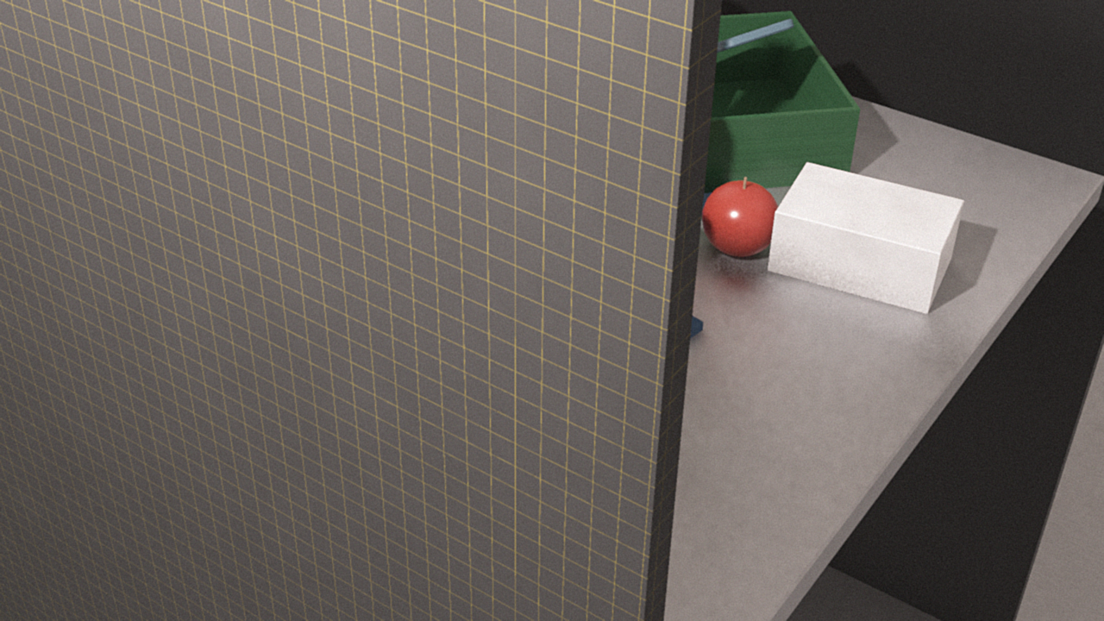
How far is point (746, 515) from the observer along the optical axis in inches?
37.99

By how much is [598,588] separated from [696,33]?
0.960 feet

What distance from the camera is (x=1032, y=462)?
178.8 cm

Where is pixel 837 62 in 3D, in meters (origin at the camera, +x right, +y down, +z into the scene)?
(0.333, -0.290, 1.668)

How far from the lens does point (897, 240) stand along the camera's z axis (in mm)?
1126

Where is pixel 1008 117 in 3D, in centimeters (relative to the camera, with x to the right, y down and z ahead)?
(50.5, -21.3, 157.5)

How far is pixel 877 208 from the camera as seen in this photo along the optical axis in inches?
45.76

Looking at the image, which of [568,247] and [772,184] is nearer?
[568,247]

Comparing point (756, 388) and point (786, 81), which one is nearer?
point (756, 388)

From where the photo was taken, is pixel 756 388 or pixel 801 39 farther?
pixel 801 39

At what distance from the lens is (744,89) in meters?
1.438

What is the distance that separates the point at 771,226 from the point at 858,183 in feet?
0.277

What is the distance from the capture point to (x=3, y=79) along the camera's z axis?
0.757 metres

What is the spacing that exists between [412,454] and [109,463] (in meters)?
0.299

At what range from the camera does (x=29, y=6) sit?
27.86 inches

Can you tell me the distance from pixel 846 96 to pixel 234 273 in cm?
72.5

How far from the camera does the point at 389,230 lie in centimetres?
62.9
